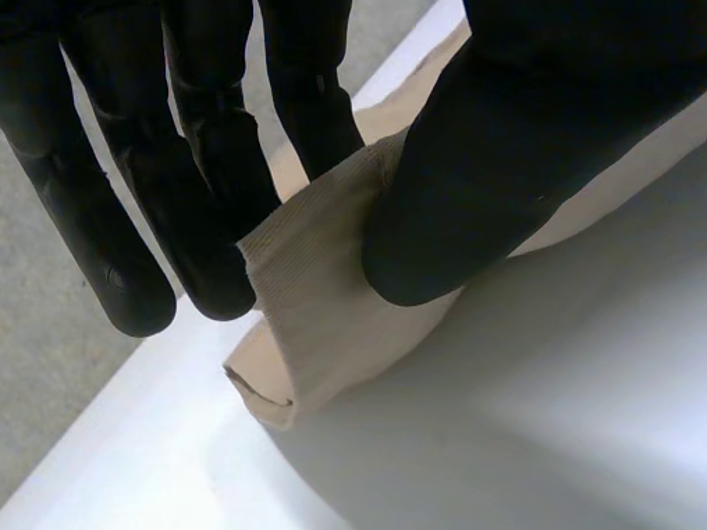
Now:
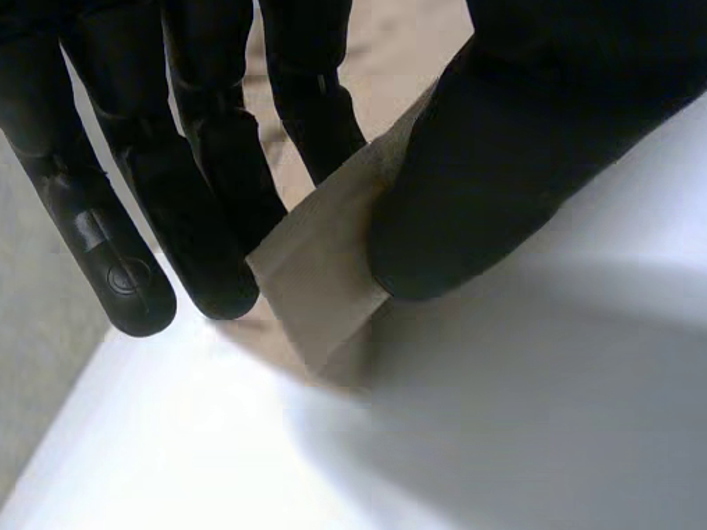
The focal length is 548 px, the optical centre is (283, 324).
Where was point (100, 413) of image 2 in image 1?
[105, 449]
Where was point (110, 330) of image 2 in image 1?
[121, 367]
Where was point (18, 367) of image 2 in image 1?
[29, 390]
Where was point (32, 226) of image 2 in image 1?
[67, 260]
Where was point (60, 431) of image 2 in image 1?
[59, 458]
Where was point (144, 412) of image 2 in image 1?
[151, 457]
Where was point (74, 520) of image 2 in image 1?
out of view
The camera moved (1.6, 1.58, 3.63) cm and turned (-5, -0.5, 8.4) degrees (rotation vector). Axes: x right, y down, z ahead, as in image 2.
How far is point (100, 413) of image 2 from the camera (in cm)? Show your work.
Same point in image 1: (105, 449)
Lens distortion: small
Without the rotation = (105, 449) rotated by (5, 0.5, -8.4) degrees = (130, 423)
Parallax in x = 130 − 100 = 30 px
Pixels from centre = 130 − 283 = -153 px
Depth = (focal length × move right − pixels from centre × move ahead) ÷ parallax = (548 × 1.6 − (-153) × 3.63) ÷ 30 = (876.8 − (-555.39)) ÷ 30 = 1432.19 ÷ 30 = 47.7 cm
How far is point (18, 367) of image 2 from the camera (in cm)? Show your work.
Same point in image 1: (29, 390)
Lens distortion: small
Without the rotation = (29, 390) rotated by (5, 0.5, -8.4) degrees = (46, 377)
Parallax in x = 46 − 18 = 28 px
Pixels from centre = 46 − 283 = -237 px
Depth = (focal length × move right − pixels from centre × move ahead) ÷ parallax = (548 × 1.6 − (-237) × 3.63) ÷ 28 = (876.8 − (-860.31)) ÷ 28 = 1737.11 ÷ 28 = 62.0 cm
